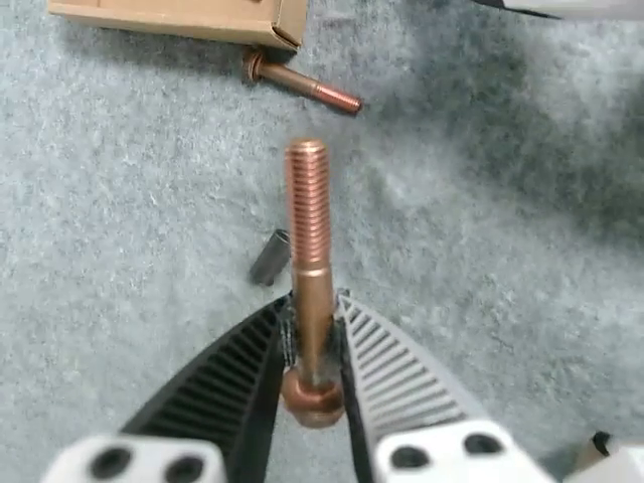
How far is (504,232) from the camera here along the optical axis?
253 millimetres

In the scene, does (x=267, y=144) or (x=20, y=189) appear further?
(x=20, y=189)

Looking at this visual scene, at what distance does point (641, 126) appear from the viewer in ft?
0.741

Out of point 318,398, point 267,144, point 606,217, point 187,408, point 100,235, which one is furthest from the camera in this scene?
point 100,235

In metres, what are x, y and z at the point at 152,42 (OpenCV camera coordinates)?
(-0.113, -0.134, 0.303)

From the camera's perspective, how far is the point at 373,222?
10.81 inches

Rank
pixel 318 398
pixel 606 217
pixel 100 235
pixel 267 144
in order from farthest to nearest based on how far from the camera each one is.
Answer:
pixel 100 235, pixel 267 144, pixel 606 217, pixel 318 398

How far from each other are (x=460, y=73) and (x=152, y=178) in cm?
21.1

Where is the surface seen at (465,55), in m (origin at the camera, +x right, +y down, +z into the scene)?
(0.077, -0.101, 0.246)

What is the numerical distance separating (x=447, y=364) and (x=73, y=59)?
0.328m

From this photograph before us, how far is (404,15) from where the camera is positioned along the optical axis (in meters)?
0.252

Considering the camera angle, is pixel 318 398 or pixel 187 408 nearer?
pixel 187 408

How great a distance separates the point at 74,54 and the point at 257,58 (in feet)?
0.491

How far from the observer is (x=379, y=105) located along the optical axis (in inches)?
10.35

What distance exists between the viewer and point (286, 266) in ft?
0.974

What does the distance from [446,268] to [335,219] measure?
0.237 feet

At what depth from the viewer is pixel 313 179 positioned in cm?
10.6

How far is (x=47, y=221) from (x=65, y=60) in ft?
0.397

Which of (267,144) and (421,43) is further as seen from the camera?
(267,144)

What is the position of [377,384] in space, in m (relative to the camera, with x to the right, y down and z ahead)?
(0.011, 0.028, 0.090)

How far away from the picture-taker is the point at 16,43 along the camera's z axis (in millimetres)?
339

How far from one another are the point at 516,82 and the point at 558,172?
53mm

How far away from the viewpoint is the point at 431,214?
0.864ft
